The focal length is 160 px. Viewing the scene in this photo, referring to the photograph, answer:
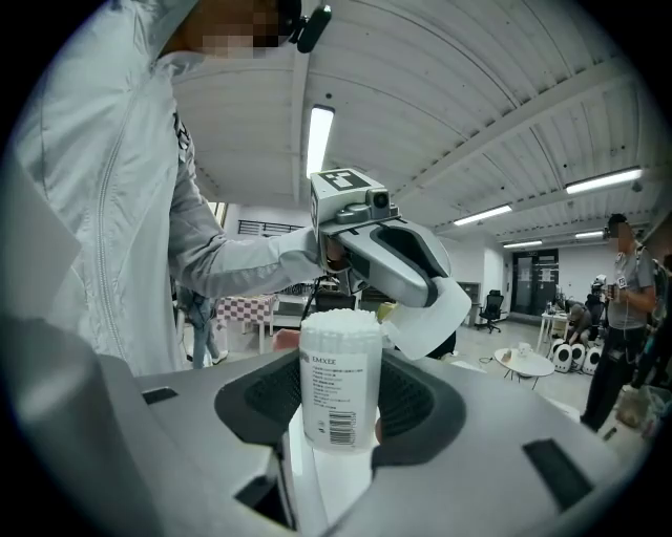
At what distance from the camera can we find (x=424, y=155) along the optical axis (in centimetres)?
180.7

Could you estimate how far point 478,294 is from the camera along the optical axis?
155.06 inches

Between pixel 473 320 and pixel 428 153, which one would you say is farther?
pixel 473 320

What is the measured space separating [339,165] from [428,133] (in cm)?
144.3

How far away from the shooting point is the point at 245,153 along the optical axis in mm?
2175

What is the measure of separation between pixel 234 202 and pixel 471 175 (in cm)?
566.0

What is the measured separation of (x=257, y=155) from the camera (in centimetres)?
225.6

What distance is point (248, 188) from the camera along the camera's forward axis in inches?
131.95

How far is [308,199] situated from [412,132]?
9.042ft

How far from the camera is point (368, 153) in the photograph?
6.656ft

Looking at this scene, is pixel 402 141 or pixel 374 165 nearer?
pixel 402 141

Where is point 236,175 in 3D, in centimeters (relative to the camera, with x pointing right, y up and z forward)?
(-221.0, 203.2, 283.5)

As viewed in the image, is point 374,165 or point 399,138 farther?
point 374,165

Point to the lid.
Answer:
[433, 316]

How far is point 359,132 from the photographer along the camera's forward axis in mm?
1661

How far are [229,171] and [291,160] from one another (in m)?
1.523

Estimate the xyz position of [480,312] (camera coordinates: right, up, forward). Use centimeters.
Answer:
(431.4, -132.2, 377.8)

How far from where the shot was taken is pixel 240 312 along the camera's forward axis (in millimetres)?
1964
